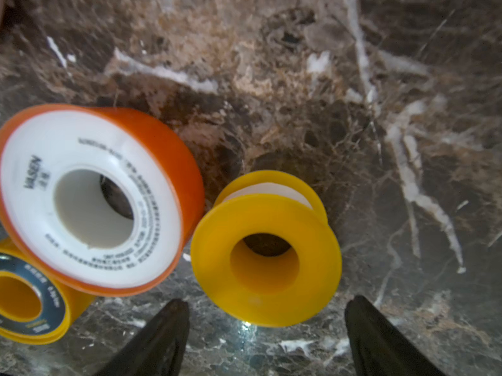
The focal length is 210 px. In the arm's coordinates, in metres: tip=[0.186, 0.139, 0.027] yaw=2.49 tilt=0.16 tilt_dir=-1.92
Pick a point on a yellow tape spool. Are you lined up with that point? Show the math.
Yellow tape spool: at (265, 298)
Spot straight below the gripper: (268, 308)
Offset right in the image ≈ -0.001 m
Offset up in the image ≈ 0.010 m
Image right, in the arm's axes = (cos(yaw), sin(yaw)) = (cos(2.49), sin(2.49)) = (-0.795, 0.606)
Image up, in the arm's axes = (-sin(yaw), cos(yaw)) = (-0.606, -0.795)
Move = offset right × image right + offset up × image up = -0.001 × (-0.795, 0.606) + 0.010 × (-0.606, -0.795) = (-0.005, -0.009) m
Goal = tip + move = (0.186, 0.139) + (-0.005, -0.009) = (0.181, 0.130) m
Length of the move = √((-0.005)² + (-0.009)²) = 0.010 m
Lined up (within 0.02 m)? 0.010 < 0.02, so yes
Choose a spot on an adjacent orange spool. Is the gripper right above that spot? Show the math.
Adjacent orange spool: at (155, 195)
Spot straight below the gripper: (268, 308)
Offset right in the image ≈ -0.041 m
Offset up in the image ≈ 0.050 m
Image right, in the arm's axes = (cos(yaw), sin(yaw)) = (cos(2.49), sin(2.49)) = (-0.795, 0.606)
Image up, in the arm's axes = (-sin(yaw), cos(yaw)) = (-0.606, -0.795)
Move = offset right × image right + offset up × image up = -0.041 × (-0.795, 0.606) + 0.050 × (-0.606, -0.795) = (0.002, -0.065) m
Goal = tip + move = (0.186, 0.139) + (0.002, -0.065) = (0.188, 0.074) m
Length of the move = √(0.002² + (-0.065)²) = 0.065 m
Lined up (within 0.02 m)? 0.065 ≥ 0.02, so no
